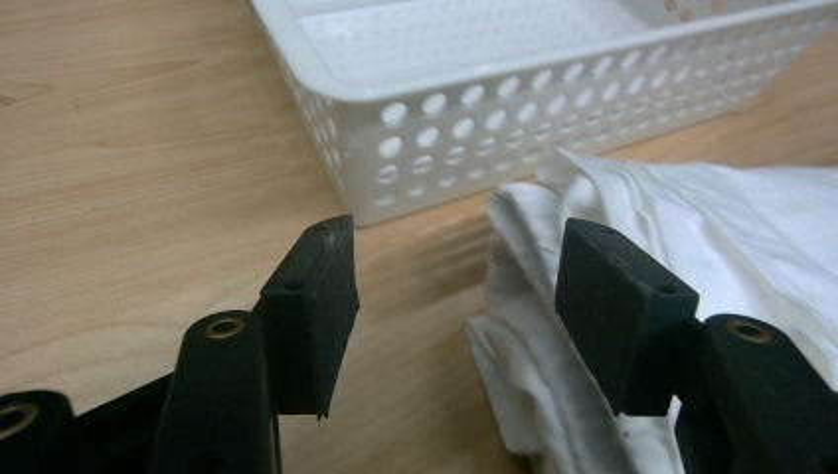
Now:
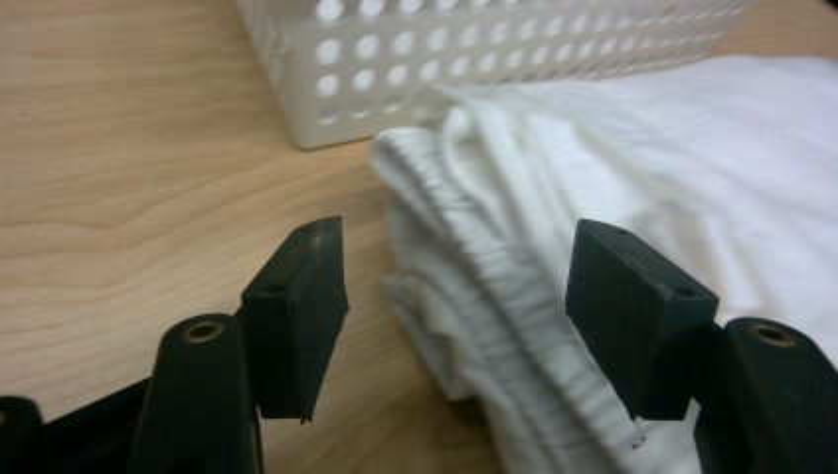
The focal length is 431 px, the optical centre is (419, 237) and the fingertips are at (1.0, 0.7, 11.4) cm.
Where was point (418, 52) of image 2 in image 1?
[476, 135]
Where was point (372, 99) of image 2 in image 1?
[429, 179]
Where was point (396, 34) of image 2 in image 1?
[456, 124]
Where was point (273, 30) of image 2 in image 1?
[333, 127]
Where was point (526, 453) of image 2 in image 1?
out of view
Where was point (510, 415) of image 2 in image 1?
out of view
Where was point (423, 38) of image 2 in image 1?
[482, 123]
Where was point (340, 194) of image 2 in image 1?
[400, 274]
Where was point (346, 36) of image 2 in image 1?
[408, 132]
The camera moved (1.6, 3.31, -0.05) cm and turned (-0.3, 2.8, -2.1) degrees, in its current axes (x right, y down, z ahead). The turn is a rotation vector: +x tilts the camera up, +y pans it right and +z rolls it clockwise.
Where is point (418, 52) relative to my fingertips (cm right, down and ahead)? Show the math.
Same point in image 1: (476, 135)
Lens distortion: small
With the camera's turn undone = (476, 135) rotated by (0.3, -2.8, 2.1) degrees = (458, 135)
Parallax in y = 135 - 52 = 83 px
Pixels from centre = 135 - 237 = -102 px
Depth = (focal length * move down - pixels from centre * move ahead) / parallax = (431 * 3.31 - (-102) * (-0.05)) / 83 = (1426.61 - 5.1) / 83 = 1421.51 / 83 = 17.1 cm
Right of the camera = (x - centre x) * depth / focal length = (418 - 419) * 17.1 / 431 = 0.0 cm
Down from the camera = (y - centre y) * depth / focal length = (52 - 237) * 17.1 / 431 = -7.3 cm
Offset = (right, down, depth) - fingertips = (0.0, -7.3, 17.1) - (1.0, 0.7, 11.4) = (-1.0, -8.0, 5.7) cm
If I closed now, would that point be between the fingertips? no
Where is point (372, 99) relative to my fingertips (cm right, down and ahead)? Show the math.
Same point in image 1: (429, 179)
Lens distortion: small
With the camera's turn undone = (429, 179) rotated by (0.3, -2.8, 2.1) degrees = (410, 177)
Parallax in y = 177 - 99 = 78 px
Pixels from centre = 177 - 237 = -60 px
Depth = (focal length * move down - pixels from centre * move ahead) / parallax = (431 * 3.31 - (-60) * (-0.05)) / 78 = (1426.61 - 3) / 78 = 1423.61 / 78 = 18.3 cm
Right of the camera = (x - centre x) * depth / focal length = (372 - 419) * 18.3 / 431 = -2.0 cm
Down from the camera = (y - centre y) * depth / focal length = (99 - 237) * 18.3 / 431 = -5.9 cm
Offset = (right, down, depth) - fingertips = (-2.0, -5.9, 18.3) - (1.0, 0.7, 11.4) = (-3.0, -6.6, 6.9) cm
If I closed now, would that point be between the fingertips? no
